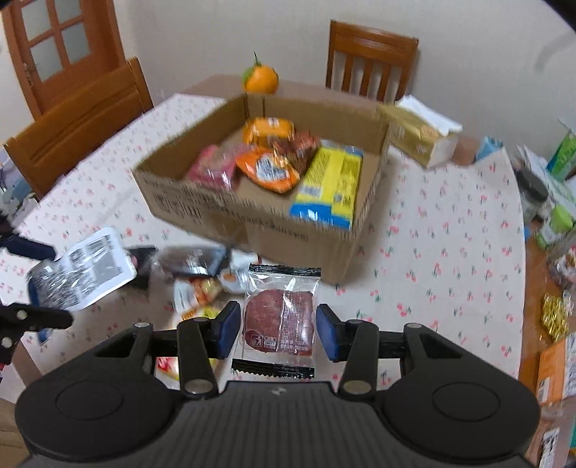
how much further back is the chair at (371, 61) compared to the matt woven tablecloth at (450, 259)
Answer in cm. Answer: 63.0
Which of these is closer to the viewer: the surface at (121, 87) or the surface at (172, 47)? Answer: surface at (121, 87)
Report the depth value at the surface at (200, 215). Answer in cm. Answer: 27.0
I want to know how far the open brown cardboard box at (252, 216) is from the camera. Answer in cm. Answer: 23.2
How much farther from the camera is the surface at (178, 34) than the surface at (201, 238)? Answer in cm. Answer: 89.3
